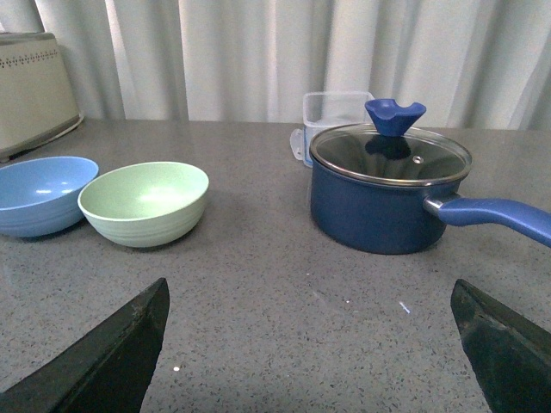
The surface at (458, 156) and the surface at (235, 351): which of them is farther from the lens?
surface at (458, 156)
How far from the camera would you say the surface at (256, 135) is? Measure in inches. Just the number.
27.1
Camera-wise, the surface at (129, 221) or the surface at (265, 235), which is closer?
surface at (129, 221)
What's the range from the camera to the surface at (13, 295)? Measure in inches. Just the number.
12.3
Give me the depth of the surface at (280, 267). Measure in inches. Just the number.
13.7
